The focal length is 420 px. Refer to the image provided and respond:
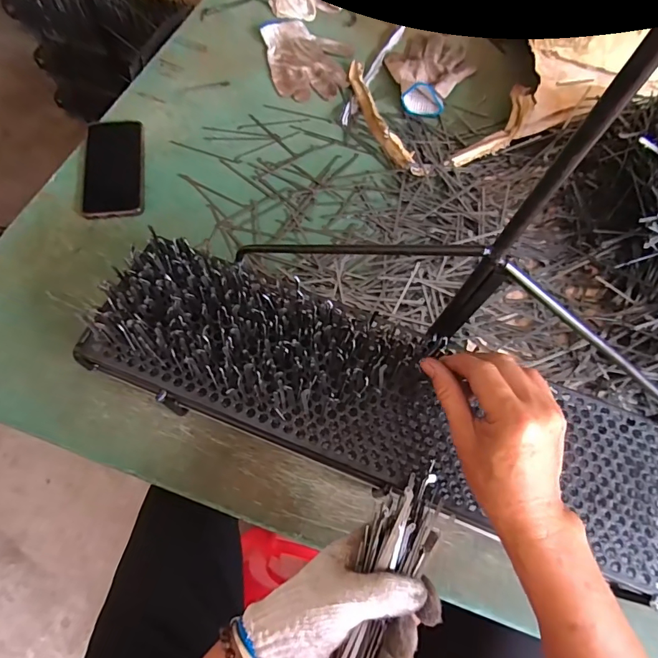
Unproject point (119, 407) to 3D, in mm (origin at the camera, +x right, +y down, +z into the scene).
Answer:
(-222, 83, 447)

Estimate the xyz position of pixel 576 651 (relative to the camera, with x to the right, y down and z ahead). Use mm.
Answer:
(141, 185, 242)

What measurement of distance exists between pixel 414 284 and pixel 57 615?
98.9cm

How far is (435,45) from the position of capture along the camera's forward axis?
0.728 meters

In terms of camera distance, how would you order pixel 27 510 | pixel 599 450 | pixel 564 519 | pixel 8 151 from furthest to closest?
pixel 8 151, pixel 27 510, pixel 599 450, pixel 564 519

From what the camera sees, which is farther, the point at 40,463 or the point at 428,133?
the point at 40,463

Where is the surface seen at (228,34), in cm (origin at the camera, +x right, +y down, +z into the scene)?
(-17.1, -50.2, 72.0)

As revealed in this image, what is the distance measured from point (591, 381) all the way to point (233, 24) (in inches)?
30.88

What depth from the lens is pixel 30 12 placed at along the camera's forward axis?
3.839 ft

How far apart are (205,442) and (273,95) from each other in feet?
1.759

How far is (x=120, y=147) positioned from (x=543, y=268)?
598mm

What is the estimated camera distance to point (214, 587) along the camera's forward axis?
46.3 cm

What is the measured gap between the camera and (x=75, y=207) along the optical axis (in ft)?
1.800

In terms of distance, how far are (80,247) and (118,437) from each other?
0.249 meters

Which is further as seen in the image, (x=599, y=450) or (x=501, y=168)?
(x=501, y=168)

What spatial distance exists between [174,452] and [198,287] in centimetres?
17.7

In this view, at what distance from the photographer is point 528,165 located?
2.067 feet

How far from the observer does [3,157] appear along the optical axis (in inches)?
55.70

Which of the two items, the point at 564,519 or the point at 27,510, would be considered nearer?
the point at 564,519

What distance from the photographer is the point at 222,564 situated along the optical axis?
474 mm

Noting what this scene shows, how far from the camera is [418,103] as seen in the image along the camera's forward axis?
2.158 feet

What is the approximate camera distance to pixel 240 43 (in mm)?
709

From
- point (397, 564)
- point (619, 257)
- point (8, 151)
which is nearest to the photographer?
point (397, 564)
